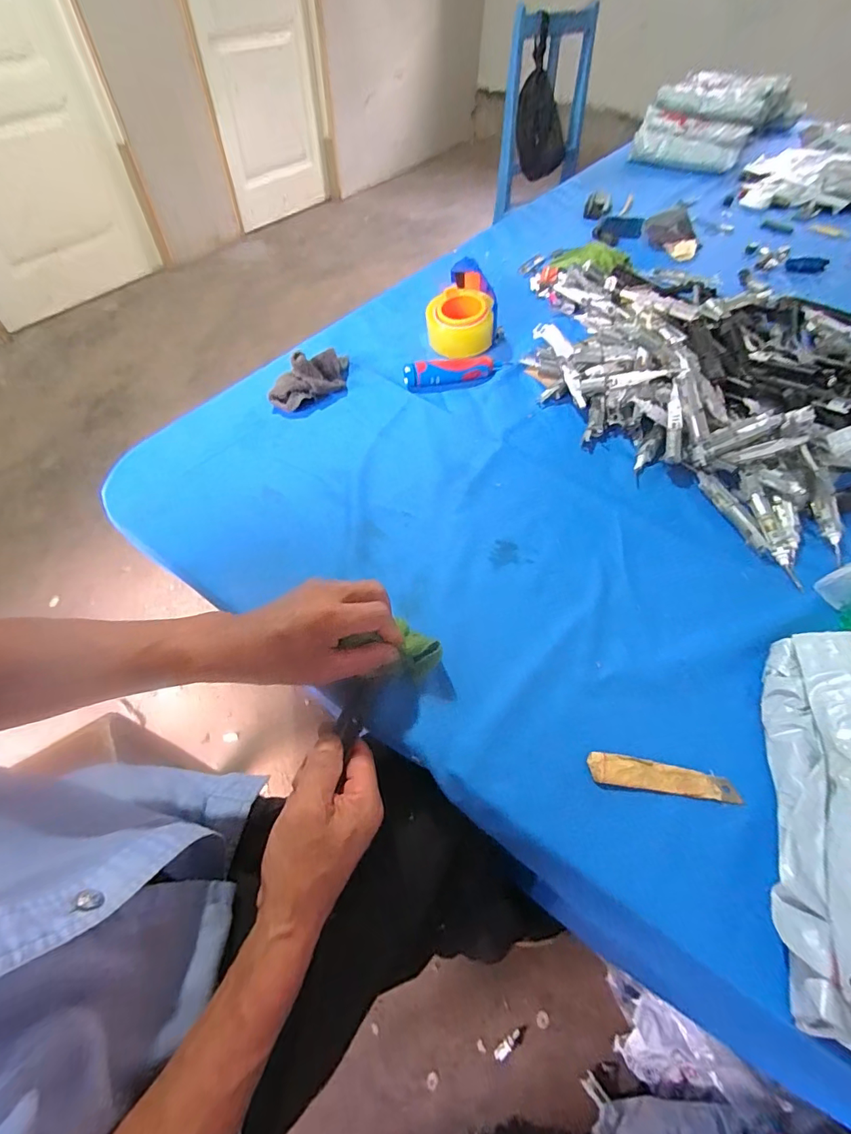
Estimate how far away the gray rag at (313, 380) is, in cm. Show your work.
Edge pixels: (268, 395), (348, 359)
Real span: about 12.1 cm
Span in pixels = sqrt((348 - 268)^2 + (395 - 359)^2) = 88 px
Focal length: about 470 px
Distance from the camera = focal length * real span / span in pixels = 470 * 12.1 / 88 = 64.6 cm
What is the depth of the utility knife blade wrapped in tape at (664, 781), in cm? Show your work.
Edge pixels: (587, 767), (735, 790)
Real span: about 11.9 cm
Span in pixels = sqrt((735 - 587)^2 + (790 - 767)^2) = 150 px
Distance from the camera = focal length * real span / span in pixels = 470 * 11.9 / 150 = 37.3 cm
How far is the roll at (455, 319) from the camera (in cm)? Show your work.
Edge pixels: (453, 286), (453, 359)
Real span: about 11.3 cm
Span in pixels = 359 - 286 = 73 px
Distance from the camera = focal length * real span / span in pixels = 470 * 11.3 / 73 = 72.8 cm
